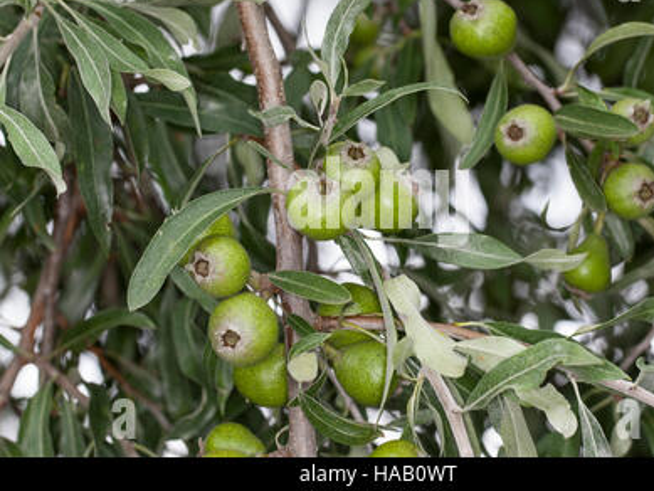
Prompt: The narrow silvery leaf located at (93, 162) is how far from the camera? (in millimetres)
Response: Close to 691 mm.

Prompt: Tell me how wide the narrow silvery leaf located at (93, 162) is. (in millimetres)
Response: It's about 16 mm across.

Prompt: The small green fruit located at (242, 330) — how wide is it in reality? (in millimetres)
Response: I'd put it at 25 mm.

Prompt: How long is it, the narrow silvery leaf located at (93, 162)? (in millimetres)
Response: About 77 mm, I think.

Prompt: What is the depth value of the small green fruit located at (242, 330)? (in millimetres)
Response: About 577 mm.

